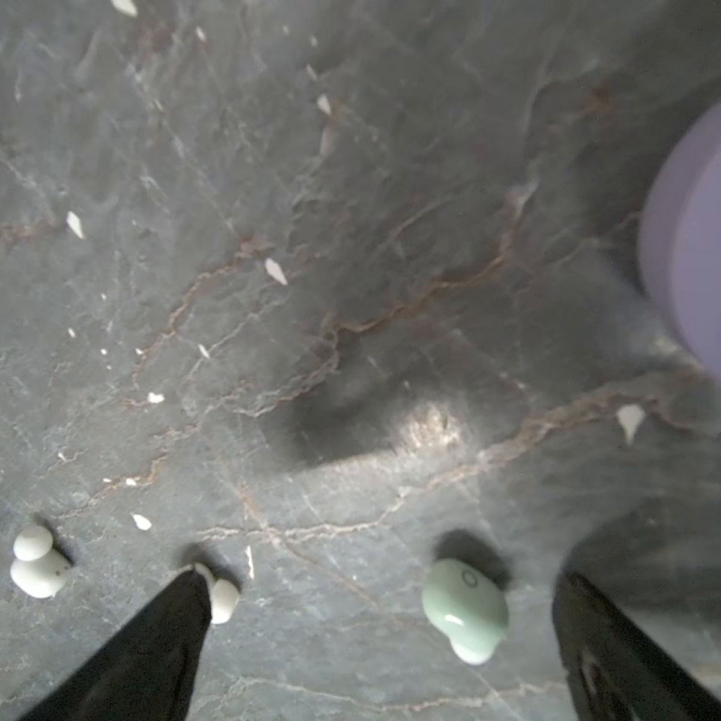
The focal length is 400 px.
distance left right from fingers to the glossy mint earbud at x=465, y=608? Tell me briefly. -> Roughly 0.8 inches right for the glossy mint earbud at x=465, y=608.
